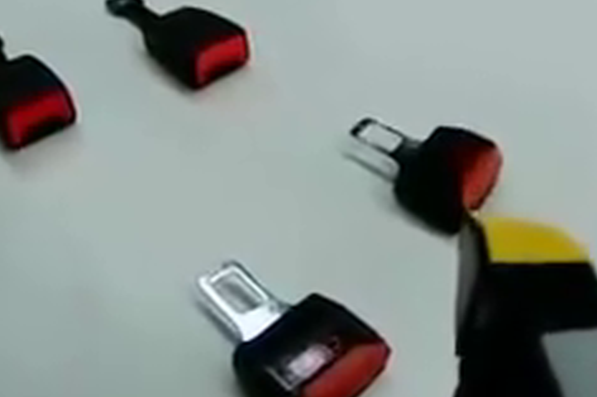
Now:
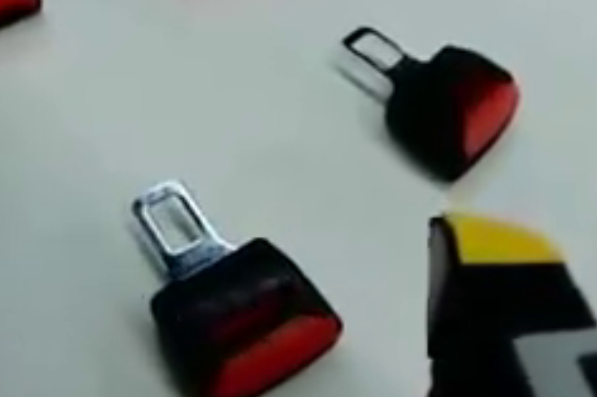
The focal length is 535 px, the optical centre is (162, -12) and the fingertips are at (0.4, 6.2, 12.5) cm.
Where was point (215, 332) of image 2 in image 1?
[290, 370]
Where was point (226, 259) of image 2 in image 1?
[288, 313]
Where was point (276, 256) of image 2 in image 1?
[330, 305]
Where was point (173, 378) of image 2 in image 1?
out of view
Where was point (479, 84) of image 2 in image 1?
[469, 155]
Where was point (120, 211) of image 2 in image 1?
[185, 290]
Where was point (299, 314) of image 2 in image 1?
[359, 345]
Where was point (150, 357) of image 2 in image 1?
out of view
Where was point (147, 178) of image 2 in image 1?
[204, 261]
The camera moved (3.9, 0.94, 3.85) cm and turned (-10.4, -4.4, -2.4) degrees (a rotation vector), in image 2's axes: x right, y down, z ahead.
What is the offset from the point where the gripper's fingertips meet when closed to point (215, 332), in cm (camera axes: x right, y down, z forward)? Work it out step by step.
Same point in image 1: (290, 370)
Lens distortion: too large to triangulate
Depth ≈ 13.0 cm
Right of the camera ≈ 1.5 cm
Down from the camera ≈ 9.9 cm
From the fingertips = (right, down, depth) - fingertips = (1.5, 9.9, 13.0) - (0.4, 6.2, 12.5) = (1.1, 3.7, 0.5) cm
If I closed now, would that point be between the fingertips? no
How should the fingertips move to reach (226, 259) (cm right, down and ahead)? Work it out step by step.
Same point in image 1: (288, 313)
Lens distortion: too large to triangulate
Depth ≈ 15.4 cm
Right of the camera ≈ 2.0 cm
Down from the camera ≈ 8.6 cm
From the fingertips = (right, down, depth) - fingertips = (2.0, 8.6, 15.4) - (0.4, 6.2, 12.5) = (1.6, 2.4, 2.9) cm
If I closed now, would that point be between the fingertips? no
